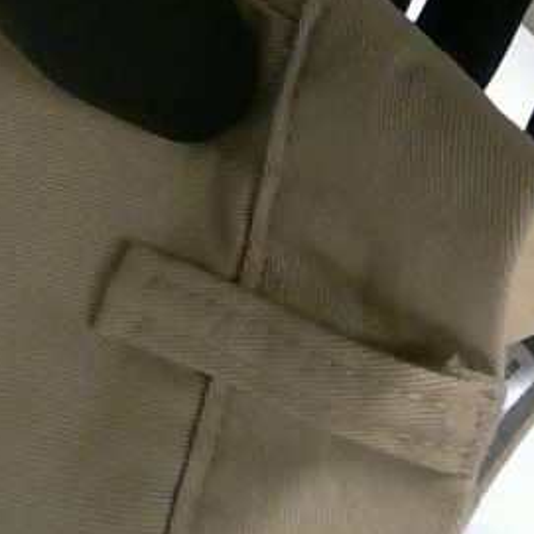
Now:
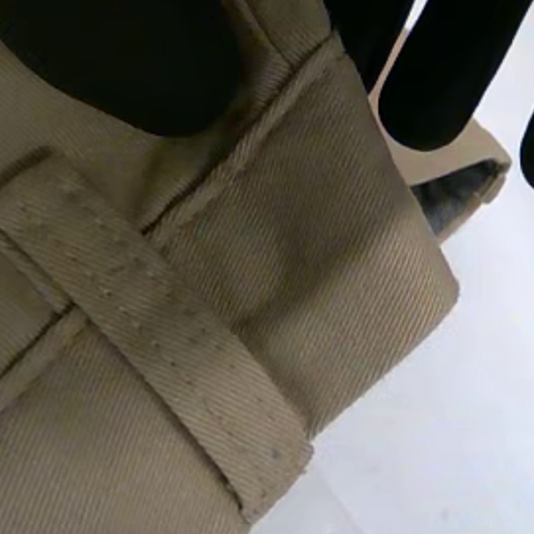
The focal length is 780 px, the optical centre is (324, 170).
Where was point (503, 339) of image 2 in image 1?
out of view
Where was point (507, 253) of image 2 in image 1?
out of view
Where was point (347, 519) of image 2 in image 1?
out of view
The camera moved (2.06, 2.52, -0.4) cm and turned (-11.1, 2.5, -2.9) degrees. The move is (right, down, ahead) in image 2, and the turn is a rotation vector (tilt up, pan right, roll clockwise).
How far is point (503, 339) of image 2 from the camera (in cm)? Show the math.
Match in image 1: out of view, so can't triangulate
Depth by eye: about 27.5 cm
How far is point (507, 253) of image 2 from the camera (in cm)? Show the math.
Match in image 1: out of view, so can't triangulate
Depth by eye: about 30.7 cm
